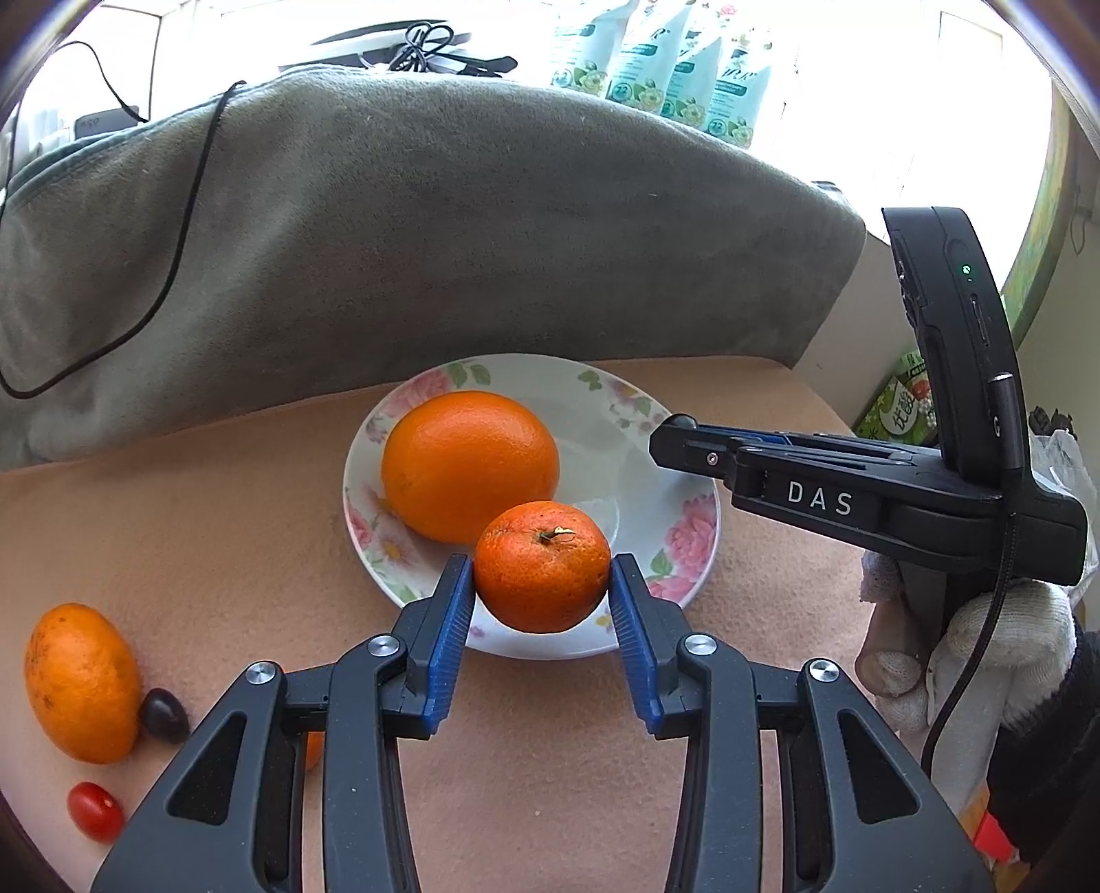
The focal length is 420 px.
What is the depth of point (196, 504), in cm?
16.9
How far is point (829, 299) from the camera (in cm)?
32.0
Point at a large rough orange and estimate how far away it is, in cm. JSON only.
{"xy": [464, 457], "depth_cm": 15.5}
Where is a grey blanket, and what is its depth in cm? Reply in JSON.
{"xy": [383, 227], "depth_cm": 16.0}
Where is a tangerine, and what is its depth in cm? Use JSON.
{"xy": [544, 556], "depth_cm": 10.5}
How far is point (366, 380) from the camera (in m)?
0.227
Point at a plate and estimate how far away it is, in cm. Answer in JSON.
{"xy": [654, 513], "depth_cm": 20.6}
